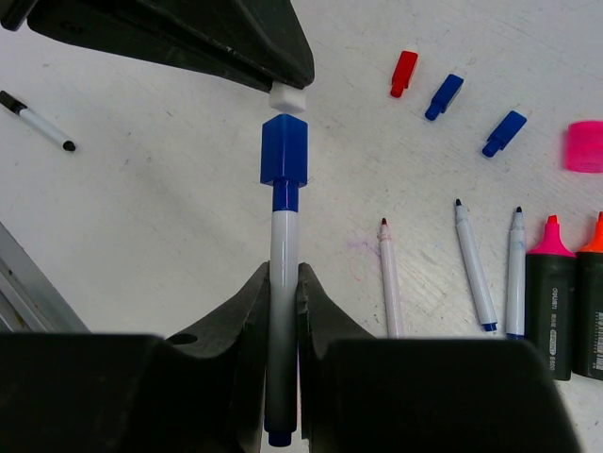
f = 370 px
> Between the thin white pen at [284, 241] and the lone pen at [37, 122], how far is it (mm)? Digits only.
345
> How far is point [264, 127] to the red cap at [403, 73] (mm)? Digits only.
191
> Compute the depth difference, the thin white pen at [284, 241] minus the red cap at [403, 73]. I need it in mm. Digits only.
-157
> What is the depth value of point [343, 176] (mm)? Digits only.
278
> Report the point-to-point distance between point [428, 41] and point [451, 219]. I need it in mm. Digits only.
145
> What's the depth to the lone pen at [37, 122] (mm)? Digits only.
341
